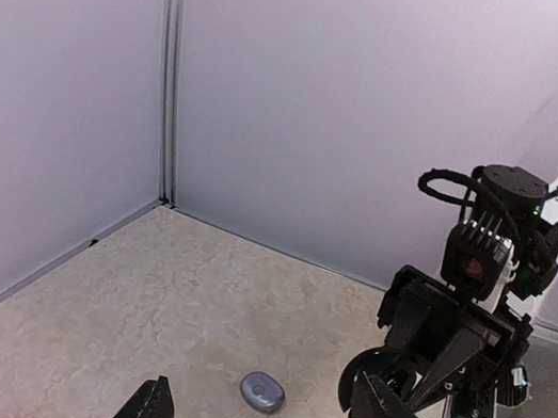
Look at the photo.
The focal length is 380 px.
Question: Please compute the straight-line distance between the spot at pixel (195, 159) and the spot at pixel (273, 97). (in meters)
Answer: I get 0.258 m.

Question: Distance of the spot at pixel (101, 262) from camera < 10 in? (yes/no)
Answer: No

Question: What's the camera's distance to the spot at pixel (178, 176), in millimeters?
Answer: The camera is 916 mm from the spot at pixel (178, 176).

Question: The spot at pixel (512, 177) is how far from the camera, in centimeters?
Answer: It's roughly 25.8 cm from the lens.

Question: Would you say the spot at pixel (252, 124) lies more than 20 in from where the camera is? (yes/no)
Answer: Yes

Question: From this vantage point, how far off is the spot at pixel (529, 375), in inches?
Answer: Roughly 20.5 in from the viewpoint.

